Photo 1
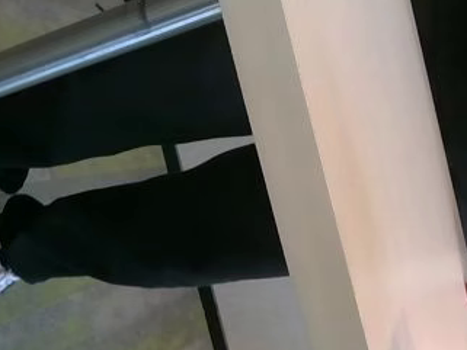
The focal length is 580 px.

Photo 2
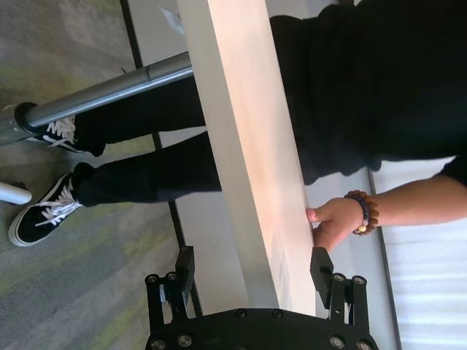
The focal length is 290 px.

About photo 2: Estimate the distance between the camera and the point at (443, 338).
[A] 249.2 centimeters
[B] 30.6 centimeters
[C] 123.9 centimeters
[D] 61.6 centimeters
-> C
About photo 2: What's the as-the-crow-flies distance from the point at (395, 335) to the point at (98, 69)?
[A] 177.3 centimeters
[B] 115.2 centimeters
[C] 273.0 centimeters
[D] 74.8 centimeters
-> A
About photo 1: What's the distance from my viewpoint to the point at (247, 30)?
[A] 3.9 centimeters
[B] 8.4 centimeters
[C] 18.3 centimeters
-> C
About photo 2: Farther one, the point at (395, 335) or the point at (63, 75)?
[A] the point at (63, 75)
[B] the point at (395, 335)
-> B
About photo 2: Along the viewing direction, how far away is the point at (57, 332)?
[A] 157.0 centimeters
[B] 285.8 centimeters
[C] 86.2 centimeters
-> C
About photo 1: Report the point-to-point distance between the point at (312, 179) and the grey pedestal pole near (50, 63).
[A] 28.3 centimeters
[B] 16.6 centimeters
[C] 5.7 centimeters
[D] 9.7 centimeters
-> A
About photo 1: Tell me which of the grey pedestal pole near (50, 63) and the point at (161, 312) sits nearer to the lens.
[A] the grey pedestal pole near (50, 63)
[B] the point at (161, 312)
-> A
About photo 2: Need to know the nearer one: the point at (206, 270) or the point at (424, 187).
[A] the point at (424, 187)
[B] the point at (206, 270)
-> A
